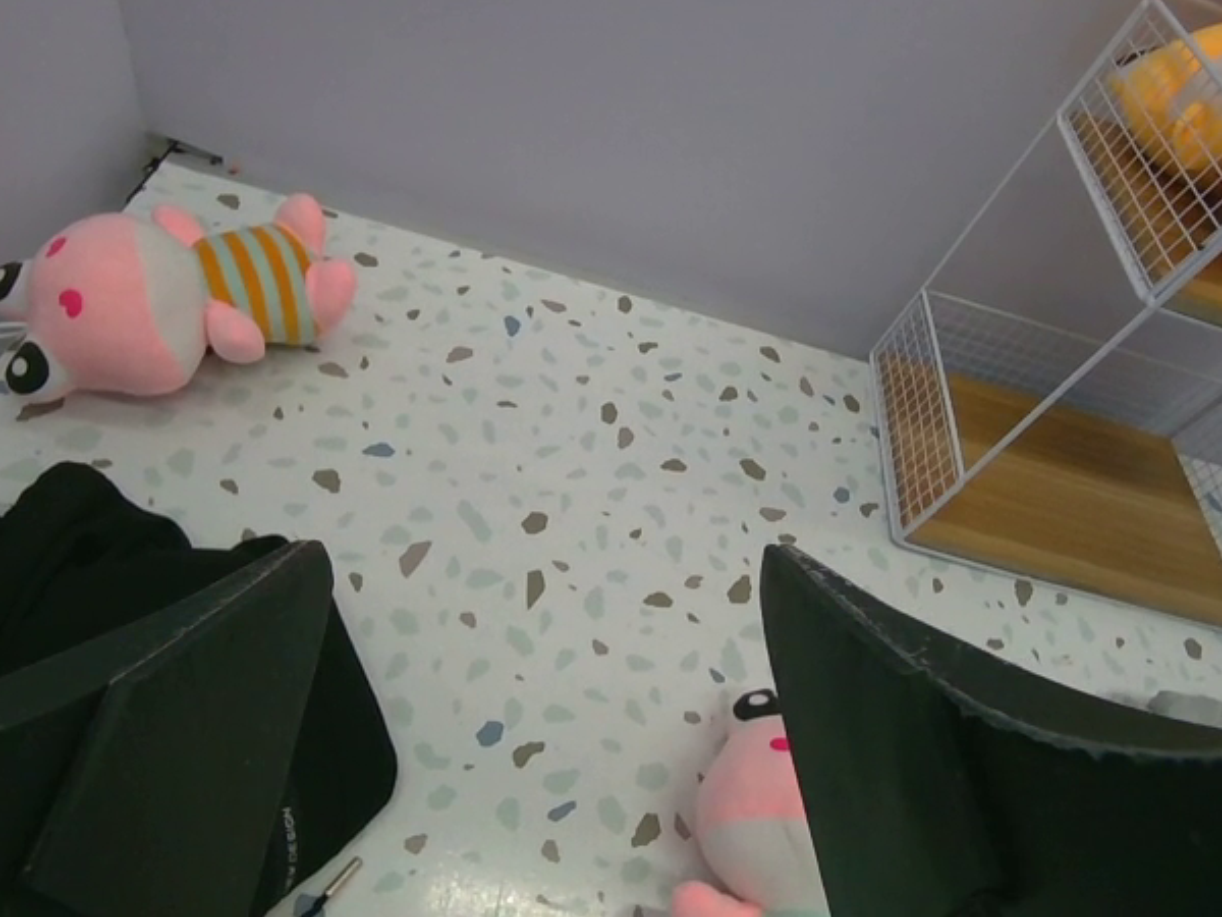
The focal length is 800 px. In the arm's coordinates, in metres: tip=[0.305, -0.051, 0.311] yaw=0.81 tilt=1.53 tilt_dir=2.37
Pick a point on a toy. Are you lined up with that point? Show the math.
Toy: at (123, 298)
Where the gripper would land if it went straight down: (412, 879)
Gap right in the picture ≈ -0.196 m
Gap up in the picture ≈ 0.257 m
Picture right, in the arm's axes = (cos(yaw), sin(yaw)) = (cos(0.81), sin(0.81)) = (0.689, 0.724)
Picture up, in the arm's axes = (-sin(yaw), cos(yaw)) = (-0.724, 0.689)
Move = gap right × picture right + gap up × picture up = -0.196 × (0.689, 0.724) + 0.257 × (-0.724, 0.689) = (-0.321, 0.035) m
Target = tip + move = (0.305, -0.051) + (-0.321, 0.035) = (-0.016, -0.016) m
Distance to move = √((-0.321)² + 0.035²) = 0.323 m
Lined up (within 0.02 m)? 0.323 ≥ 0.02, so no
